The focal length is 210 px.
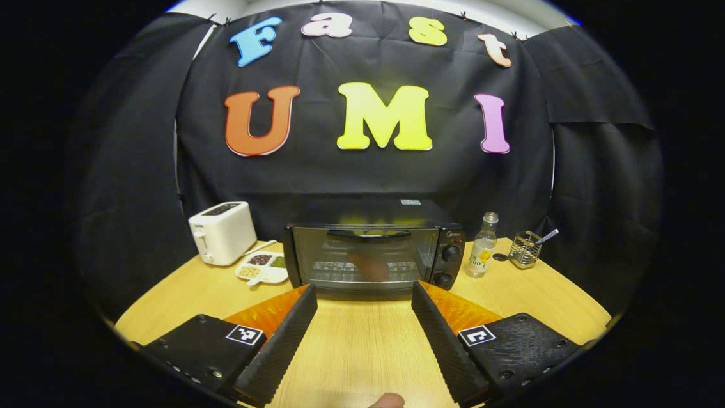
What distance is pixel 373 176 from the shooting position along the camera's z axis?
68.5 cm

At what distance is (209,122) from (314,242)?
2.223 feet

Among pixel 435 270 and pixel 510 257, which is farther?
pixel 510 257

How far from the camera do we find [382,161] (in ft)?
2.215

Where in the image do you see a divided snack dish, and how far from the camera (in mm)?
(262, 268), 457 mm

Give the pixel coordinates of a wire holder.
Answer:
[525, 249]

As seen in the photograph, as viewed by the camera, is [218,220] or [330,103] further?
[330,103]

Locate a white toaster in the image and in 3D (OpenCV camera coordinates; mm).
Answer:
[222,241], at (-367, 113, 435)

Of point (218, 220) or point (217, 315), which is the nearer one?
point (217, 315)

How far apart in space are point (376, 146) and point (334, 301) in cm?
54.2

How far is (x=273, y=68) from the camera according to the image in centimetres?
56.6

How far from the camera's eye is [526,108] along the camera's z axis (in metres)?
0.583

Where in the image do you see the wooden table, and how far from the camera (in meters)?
(358, 350), 0.255 meters

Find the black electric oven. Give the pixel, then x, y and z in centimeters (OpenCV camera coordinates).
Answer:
(371, 254), at (1.5, 10.1, 35.3)

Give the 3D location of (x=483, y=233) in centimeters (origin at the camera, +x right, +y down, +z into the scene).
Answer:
(27.7, 7.8, 40.6)

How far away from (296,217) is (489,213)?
418 mm

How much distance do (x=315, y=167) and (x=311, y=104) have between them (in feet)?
0.844

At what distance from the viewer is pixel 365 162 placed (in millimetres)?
674

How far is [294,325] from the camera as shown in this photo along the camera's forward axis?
93mm

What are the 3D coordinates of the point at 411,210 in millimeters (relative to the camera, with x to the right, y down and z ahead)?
(104, 15, 426)

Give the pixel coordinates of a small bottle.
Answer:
[484,254]

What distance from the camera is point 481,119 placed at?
2.052ft

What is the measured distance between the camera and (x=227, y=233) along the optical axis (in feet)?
1.507
